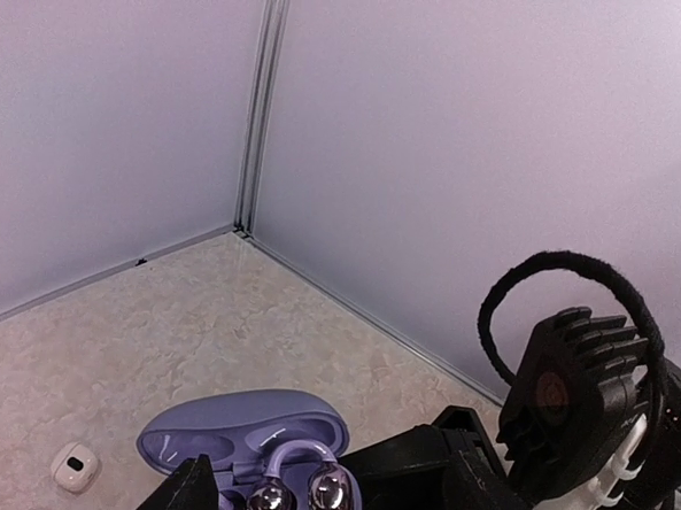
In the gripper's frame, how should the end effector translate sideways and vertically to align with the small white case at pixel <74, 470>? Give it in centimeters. It's 25.5 cm left and 23.4 cm down.
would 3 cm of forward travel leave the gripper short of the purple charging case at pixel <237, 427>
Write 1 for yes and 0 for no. 0
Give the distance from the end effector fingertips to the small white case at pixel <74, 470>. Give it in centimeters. approx 37.5 cm
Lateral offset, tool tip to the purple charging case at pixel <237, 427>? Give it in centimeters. Something like 2.5 cm left.
